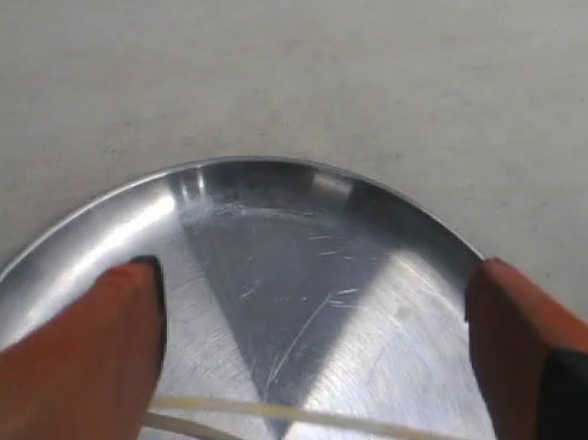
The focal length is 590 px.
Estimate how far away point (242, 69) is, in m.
0.35
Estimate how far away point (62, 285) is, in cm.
23.9
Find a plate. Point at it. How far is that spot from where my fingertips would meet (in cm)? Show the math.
Where the fingertips would meet: at (325, 299), depth ~ 12.0 cm
Plate: at (313, 283), depth ~ 26.3 cm
Forward = object depth - fingertip depth = 26.3 - 12.0 = 14.3 cm
Right of the fingertips ~ -0.3 cm
Down from the fingertips ~ 3.1 cm
Total distance = sqrt(forward**2 + right**2 + down**2) = sqrt(14.3**2 + (-0.3)**2 + 3.1**2) = 14.6 cm
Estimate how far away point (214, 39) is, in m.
0.36
